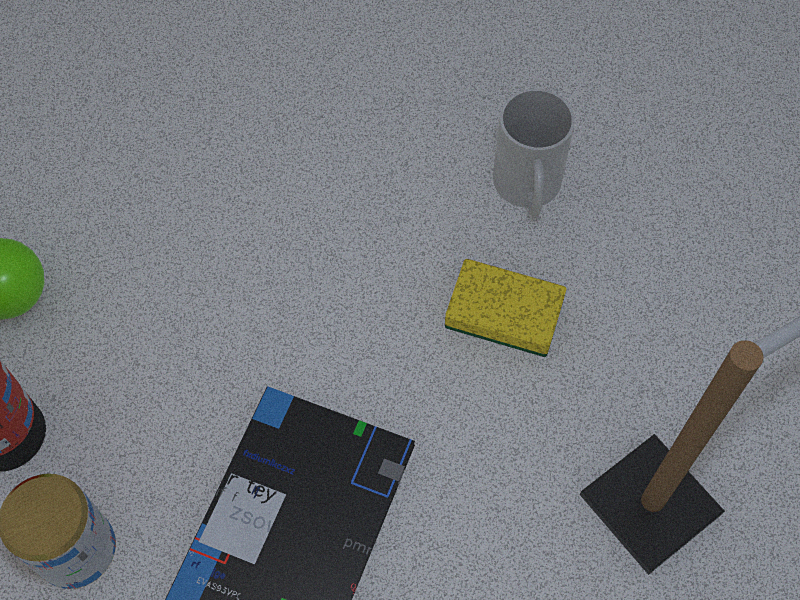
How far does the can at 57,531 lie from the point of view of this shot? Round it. 95 cm.
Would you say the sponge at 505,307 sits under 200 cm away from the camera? Yes.
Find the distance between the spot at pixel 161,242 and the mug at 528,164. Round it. 38 cm.
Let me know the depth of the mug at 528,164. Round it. 114 cm.
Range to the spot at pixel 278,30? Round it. 132 cm.
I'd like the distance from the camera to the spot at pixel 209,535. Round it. 105 cm.
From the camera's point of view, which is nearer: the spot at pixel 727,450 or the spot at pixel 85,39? The spot at pixel 727,450.
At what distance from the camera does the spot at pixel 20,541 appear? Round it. 95 cm.
